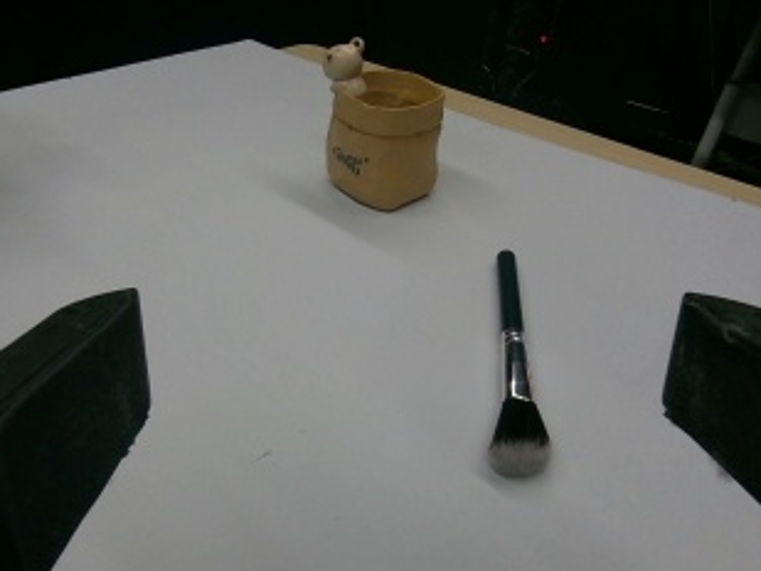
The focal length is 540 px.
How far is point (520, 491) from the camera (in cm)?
21.7
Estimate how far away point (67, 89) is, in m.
0.565
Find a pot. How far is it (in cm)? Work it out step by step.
Pixel: (385, 134)
Edges: (330, 125), (441, 122)
Size in the image = √((441 - 330)² + (125 - 122)²) = 111 px
True size ≈ 7.7 cm
Depth = focal length × true size / size in the image = 540 × 7.7 / 111 = 37.5 cm
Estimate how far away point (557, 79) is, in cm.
203.3
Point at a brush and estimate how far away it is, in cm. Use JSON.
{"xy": [511, 360], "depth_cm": 26.1}
